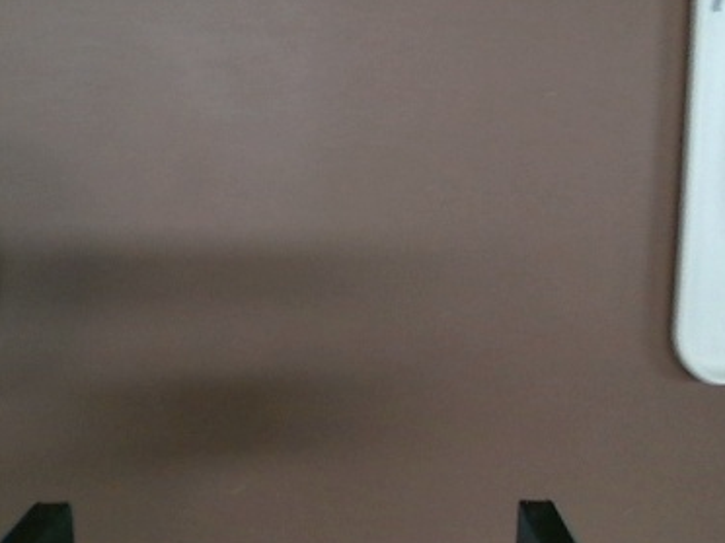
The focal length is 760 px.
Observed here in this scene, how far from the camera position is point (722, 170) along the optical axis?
0.44 m

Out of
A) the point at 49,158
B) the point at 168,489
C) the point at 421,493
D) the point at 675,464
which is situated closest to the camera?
the point at 49,158

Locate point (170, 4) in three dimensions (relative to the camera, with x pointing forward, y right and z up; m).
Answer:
(0.361, -0.094, 0.131)

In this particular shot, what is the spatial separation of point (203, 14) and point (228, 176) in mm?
81

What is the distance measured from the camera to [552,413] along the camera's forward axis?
44.2 centimetres

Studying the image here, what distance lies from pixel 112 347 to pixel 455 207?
19.3 centimetres

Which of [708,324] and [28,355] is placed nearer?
[28,355]

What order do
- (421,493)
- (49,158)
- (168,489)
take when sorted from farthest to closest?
(421,493) → (168,489) → (49,158)

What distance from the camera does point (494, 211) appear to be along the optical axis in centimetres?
41.5

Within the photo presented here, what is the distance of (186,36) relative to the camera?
0.36 m

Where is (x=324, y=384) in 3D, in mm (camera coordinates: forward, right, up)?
(409, -21, -60)

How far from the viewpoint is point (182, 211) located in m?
0.38

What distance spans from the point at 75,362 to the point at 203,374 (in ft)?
0.21

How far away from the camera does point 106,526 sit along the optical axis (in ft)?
1.29

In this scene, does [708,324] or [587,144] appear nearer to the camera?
[587,144]

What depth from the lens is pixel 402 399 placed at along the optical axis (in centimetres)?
42.0

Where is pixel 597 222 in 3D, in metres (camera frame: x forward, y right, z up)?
(0.430, 0.133, 0.028)

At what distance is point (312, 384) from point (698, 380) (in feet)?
0.77

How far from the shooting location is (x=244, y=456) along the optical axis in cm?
40.5

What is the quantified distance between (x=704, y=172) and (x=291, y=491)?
297 millimetres

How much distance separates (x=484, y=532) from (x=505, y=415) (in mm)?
70

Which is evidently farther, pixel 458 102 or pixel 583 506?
pixel 583 506

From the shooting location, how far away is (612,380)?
448 millimetres
